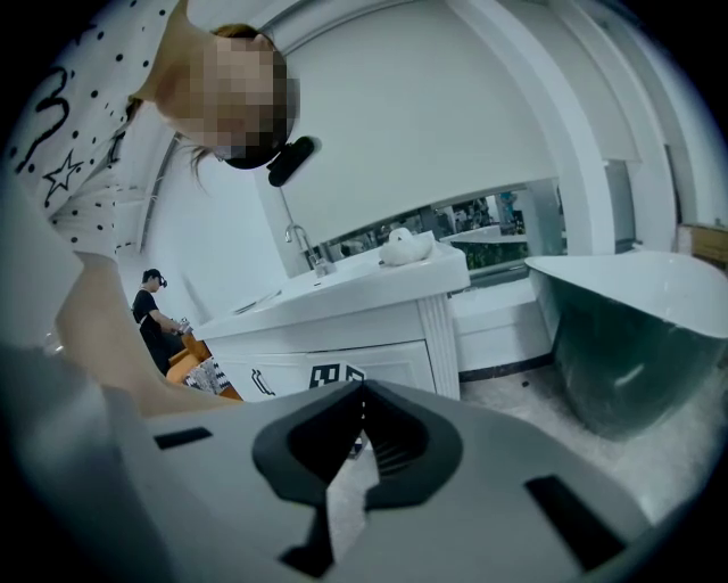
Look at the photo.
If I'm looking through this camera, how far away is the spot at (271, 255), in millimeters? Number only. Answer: 913
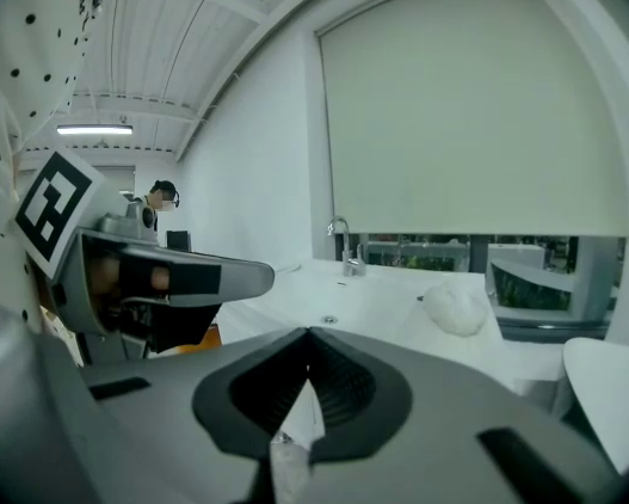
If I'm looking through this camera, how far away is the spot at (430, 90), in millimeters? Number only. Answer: 579
